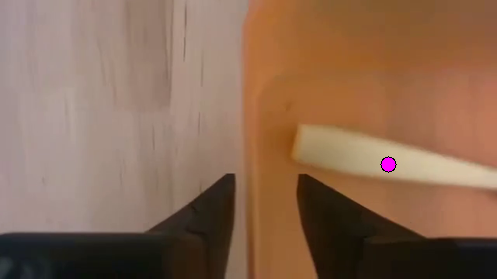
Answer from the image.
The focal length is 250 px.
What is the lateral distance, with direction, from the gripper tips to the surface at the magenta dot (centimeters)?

About 5.7 centimetres right, I think.

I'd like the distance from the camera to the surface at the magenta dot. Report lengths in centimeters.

Estimated at 12.0 centimetres.

